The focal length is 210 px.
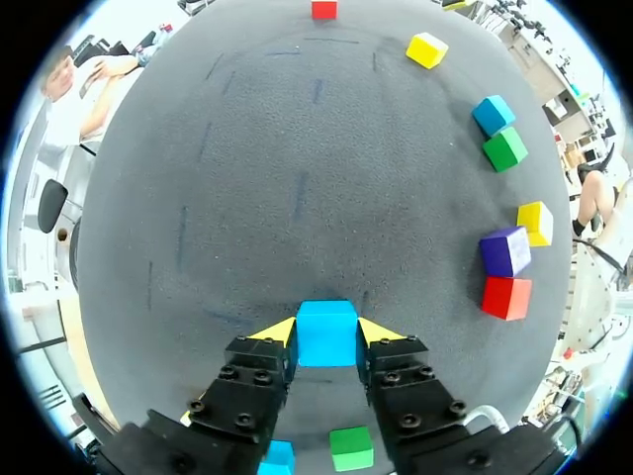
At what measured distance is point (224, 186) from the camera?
0.127 m

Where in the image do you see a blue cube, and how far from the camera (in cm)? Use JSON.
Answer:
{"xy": [326, 333], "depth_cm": 9.7}

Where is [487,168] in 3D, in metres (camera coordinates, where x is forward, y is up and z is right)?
(0.135, 0.064, 0.142)

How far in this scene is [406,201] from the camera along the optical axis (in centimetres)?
13.0

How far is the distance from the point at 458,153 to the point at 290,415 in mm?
246

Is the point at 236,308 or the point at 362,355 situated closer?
the point at 362,355

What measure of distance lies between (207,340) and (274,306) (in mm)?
61

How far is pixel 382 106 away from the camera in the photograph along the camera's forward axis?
135mm

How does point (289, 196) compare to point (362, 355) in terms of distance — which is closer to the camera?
point (362, 355)

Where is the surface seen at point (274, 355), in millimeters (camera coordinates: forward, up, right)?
(64, -40, -18)

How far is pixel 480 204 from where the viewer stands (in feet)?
0.433

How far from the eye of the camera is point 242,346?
6.7 centimetres

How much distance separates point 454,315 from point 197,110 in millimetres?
269

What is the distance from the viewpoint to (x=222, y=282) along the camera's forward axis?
0.401ft

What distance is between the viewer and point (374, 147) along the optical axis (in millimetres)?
132

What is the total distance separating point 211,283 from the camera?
0.122 meters

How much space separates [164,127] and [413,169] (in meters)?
0.221
